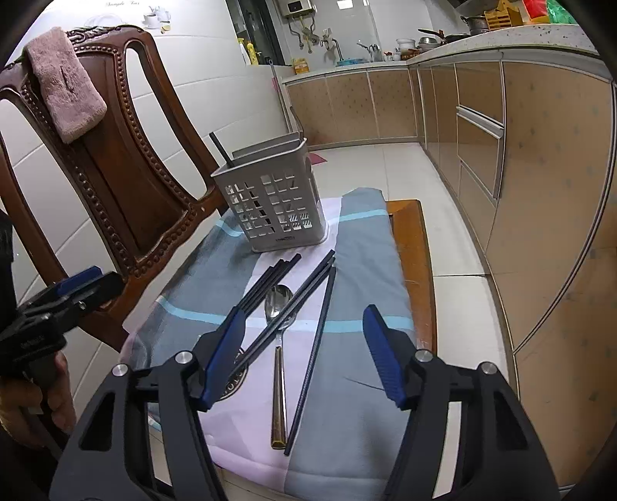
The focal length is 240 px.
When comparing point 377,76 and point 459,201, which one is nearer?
point 459,201

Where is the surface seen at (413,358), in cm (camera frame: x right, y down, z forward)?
(3.8, 3.8, 7.1)

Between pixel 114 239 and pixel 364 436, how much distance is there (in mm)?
394

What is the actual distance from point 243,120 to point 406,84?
56.12 inches

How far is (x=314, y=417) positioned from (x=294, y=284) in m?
0.184

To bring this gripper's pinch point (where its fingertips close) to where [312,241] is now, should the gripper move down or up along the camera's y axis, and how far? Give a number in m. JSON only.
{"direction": "up", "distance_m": 0.050}

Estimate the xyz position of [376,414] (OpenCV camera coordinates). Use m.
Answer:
(0.060, 0.137, 0.157)

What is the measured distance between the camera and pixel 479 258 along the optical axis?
2.477 feet

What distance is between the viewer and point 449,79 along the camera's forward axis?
693 mm

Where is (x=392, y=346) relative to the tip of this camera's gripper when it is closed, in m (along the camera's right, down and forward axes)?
(0.032, 0.000, -0.048)

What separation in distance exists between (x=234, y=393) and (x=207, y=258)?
28.7cm

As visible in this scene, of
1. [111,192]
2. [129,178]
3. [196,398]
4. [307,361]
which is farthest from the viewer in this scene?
[129,178]

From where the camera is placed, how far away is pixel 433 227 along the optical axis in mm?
969

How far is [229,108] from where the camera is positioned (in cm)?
112.9

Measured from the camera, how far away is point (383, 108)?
1.764 metres

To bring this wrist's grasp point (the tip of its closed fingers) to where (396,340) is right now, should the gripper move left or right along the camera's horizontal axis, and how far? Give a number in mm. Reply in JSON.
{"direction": "right", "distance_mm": 35}

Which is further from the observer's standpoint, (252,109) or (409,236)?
(252,109)

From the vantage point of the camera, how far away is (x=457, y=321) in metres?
0.611

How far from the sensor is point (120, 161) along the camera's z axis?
27.9cm

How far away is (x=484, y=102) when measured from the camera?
47.6 cm

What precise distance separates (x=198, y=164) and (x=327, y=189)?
44.01 inches

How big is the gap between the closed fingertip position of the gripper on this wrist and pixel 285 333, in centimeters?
14.9

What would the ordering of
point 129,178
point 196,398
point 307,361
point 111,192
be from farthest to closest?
point 129,178, point 111,192, point 307,361, point 196,398

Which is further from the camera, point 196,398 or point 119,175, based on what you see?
point 119,175

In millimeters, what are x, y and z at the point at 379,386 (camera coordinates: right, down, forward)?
(65, 119, 177)

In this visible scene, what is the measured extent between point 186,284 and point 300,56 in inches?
106.17

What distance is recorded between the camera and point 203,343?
8.2 cm
